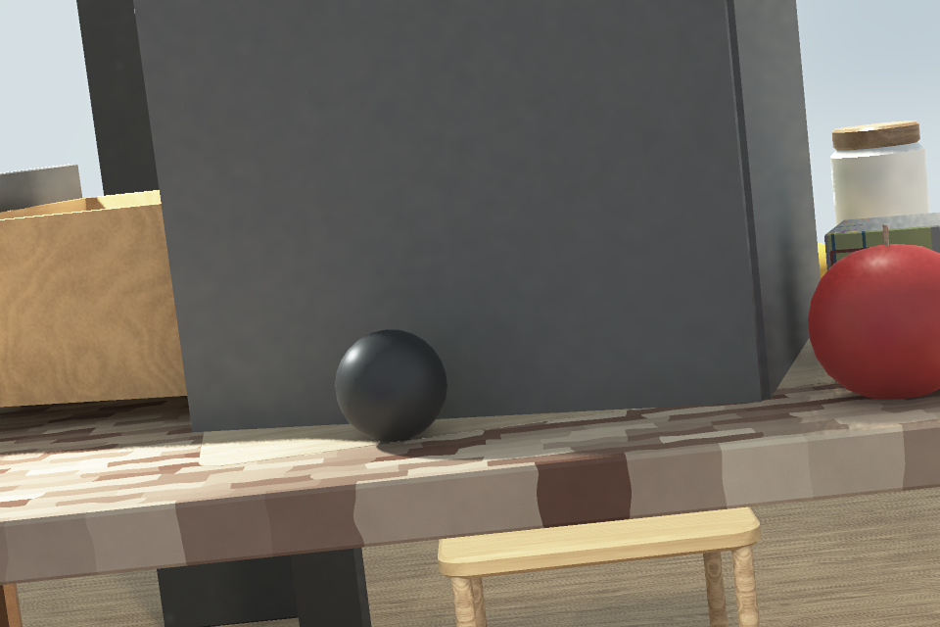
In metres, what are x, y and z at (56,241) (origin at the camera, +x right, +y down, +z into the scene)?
(-0.243, -0.042, 0.980)

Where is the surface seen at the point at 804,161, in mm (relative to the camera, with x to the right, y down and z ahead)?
(213, -97, 1065)

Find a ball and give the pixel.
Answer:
(391, 385)

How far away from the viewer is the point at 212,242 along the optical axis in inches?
36.21

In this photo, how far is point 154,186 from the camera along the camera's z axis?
3511 mm

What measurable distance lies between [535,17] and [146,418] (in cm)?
35.1

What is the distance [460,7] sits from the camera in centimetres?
85.7

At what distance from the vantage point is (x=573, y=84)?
84.6 cm

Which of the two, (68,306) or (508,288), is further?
(68,306)

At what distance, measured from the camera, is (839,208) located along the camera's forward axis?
3.993 feet

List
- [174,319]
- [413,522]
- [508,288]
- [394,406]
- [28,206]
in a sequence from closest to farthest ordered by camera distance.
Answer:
[413,522], [394,406], [508,288], [174,319], [28,206]

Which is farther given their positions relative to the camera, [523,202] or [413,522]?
[523,202]

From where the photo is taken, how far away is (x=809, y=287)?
1.042 m

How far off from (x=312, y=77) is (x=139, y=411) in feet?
0.877

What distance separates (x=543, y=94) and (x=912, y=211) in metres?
0.444

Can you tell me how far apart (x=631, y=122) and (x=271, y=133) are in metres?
0.197

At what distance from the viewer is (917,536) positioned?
12.147ft

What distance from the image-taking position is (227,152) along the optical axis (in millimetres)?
909
